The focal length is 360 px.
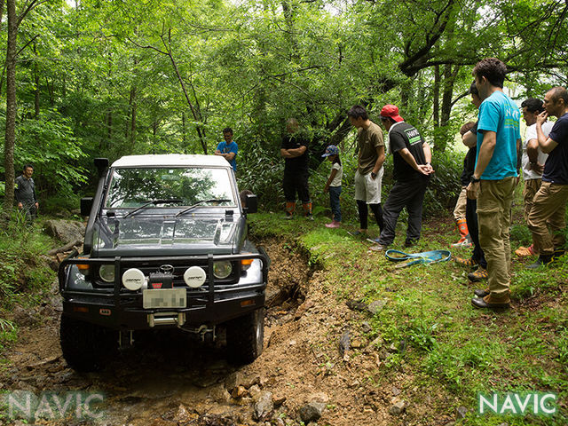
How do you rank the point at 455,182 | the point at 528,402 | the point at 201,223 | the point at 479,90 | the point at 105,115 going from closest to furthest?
the point at 528,402, the point at 479,90, the point at 201,223, the point at 455,182, the point at 105,115

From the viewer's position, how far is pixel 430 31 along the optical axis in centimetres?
782

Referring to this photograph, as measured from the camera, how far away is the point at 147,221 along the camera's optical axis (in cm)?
373

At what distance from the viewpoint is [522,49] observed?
7.16m

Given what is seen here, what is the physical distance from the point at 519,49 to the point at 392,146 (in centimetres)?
492

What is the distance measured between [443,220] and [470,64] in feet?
11.7

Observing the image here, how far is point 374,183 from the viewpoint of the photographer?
18.6 ft

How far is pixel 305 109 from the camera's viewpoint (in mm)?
7352

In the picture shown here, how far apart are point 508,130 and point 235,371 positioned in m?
3.25

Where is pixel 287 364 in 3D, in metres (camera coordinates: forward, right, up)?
(3.42, 0.04, -1.43)

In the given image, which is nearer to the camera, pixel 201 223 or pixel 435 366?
pixel 435 366

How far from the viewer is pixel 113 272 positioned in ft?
10.3

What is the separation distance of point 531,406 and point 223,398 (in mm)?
2220

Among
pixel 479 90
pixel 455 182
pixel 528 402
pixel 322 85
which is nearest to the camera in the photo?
pixel 528 402

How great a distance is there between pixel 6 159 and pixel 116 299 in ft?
17.6

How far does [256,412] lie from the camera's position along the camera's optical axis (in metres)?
2.76

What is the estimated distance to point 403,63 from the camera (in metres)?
8.59

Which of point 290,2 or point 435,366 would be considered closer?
point 435,366

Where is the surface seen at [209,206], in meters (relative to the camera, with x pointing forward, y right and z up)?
(4.16, -0.86, 0.08)

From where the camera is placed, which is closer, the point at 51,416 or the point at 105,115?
the point at 51,416

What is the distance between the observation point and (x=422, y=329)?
2.98 metres

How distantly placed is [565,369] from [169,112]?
53.4 feet

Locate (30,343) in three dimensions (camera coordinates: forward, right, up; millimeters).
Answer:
(4121, -2882, -1479)
